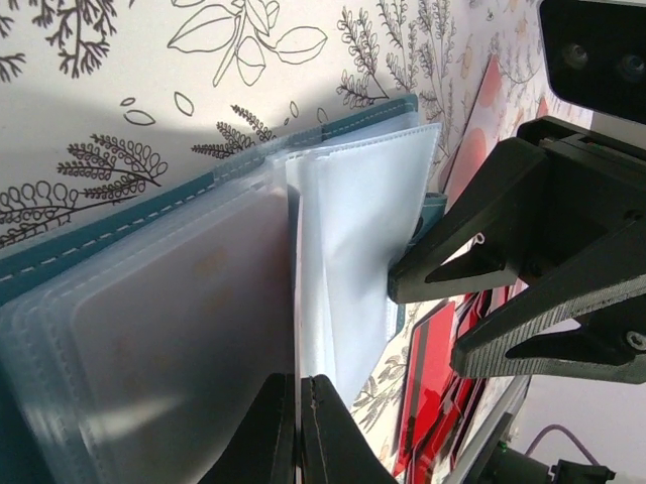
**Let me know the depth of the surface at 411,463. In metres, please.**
About 0.281 m.

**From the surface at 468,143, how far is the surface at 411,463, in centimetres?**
About 19.9 cm.

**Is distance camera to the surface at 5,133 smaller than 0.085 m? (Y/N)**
Y.

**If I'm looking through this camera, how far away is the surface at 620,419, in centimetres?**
About 75.2 cm.

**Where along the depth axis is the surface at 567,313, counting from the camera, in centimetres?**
About 13.6 cm.

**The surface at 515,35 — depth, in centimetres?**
About 25.2 cm.

